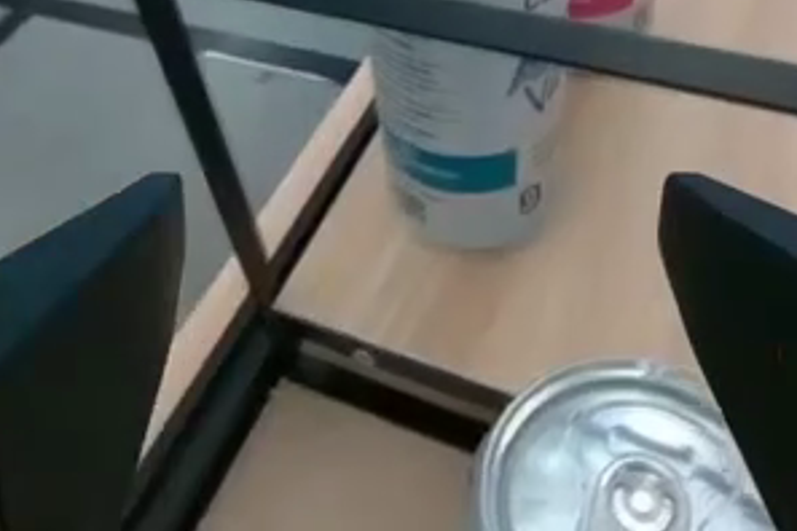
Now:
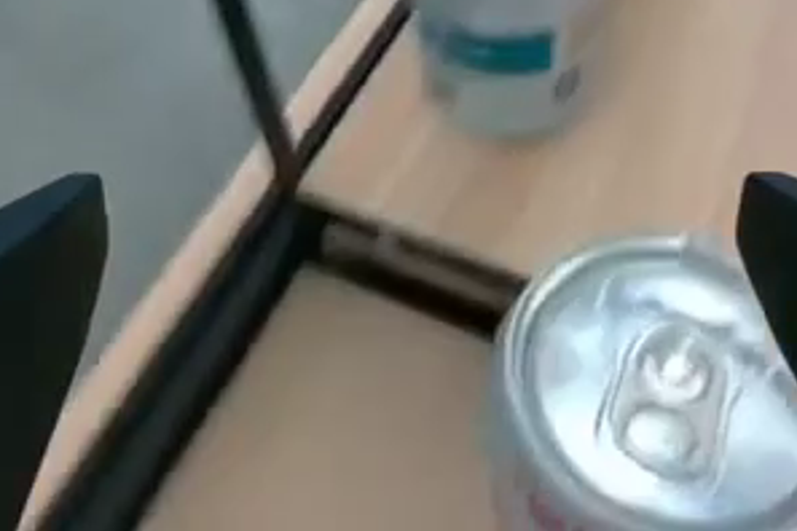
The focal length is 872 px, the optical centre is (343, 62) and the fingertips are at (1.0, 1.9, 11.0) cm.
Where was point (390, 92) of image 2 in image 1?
[361, 204]
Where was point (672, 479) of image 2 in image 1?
out of view
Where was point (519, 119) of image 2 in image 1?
[486, 234]
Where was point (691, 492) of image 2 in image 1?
out of view
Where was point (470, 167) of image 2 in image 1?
[443, 277]
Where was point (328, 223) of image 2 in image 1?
[304, 340]
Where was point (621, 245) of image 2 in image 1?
[589, 374]
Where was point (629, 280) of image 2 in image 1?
[597, 410]
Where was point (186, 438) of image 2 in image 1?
out of view
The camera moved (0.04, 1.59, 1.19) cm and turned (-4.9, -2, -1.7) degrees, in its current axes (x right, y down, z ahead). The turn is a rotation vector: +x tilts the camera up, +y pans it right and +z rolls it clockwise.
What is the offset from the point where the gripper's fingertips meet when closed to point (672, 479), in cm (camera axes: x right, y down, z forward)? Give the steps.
In image 1: out of view, so can't triangulate
Estimated depth ~ 14.7 cm
Right of the camera = (x - centre x) * depth / focal length = (672 - 343) * 14.7 / 872 = 5.5 cm
Down from the camera = (y - centre y) * depth / focal length = (479 - 62) * 14.7 / 872 = 7.0 cm
From the fingertips = (right, down, depth) - fingertips = (5.5, 7.0, 14.7) - (1.0, 1.9, 11.0) = (4.5, 5.1, 3.7) cm
Between the fingers? no
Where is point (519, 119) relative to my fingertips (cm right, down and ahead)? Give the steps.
In image 1: (486, 234)
Lens distortion: small
Without the rotation = (486, 234) rotated by (4.9, 2, 1.7) degrees = (511, 163)
Disparity in y = 163 - 119 = 44 px
Pixels from centre = 163 - 62 = 101 px
Depth = (focal length * move down - pixels from centre * move ahead) / disparity = (872 * 1.59 - 101 * 1.19) / 44 = (1386.48 - 120.19) / 44 = 1266.29 / 44 = 28.8 cm
Right of the camera = (x - centre x) * depth / focal length = (519 - 343) * 28.8 / 872 = 5.8 cm
Down from the camera = (y - centre y) * depth / focal length = (119 - 62) * 28.8 / 872 = 1.9 cm
From the fingertips = (right, down, depth) - fingertips = (5.8, 1.9, 28.8) - (1.0, 1.9, 11.0) = (4.8, 0.0, 17.8) cm
Between the fingers? no
